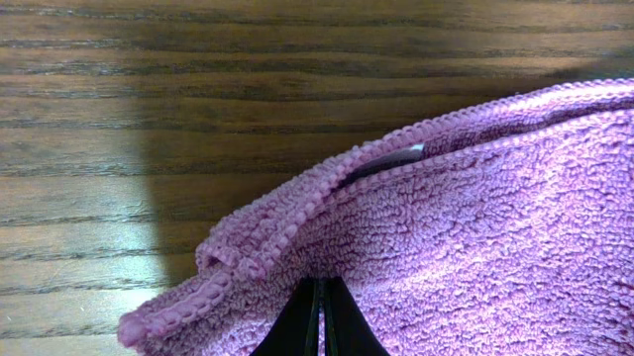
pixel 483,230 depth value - 9.5 cm.
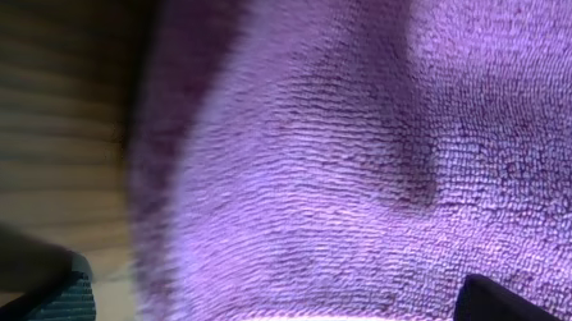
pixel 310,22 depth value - 9.4 cm.
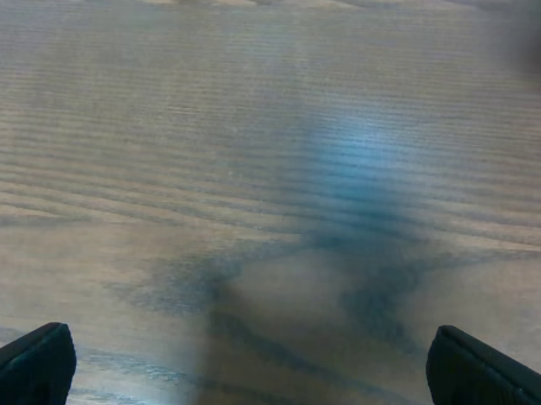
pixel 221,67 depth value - 26.0 cm.
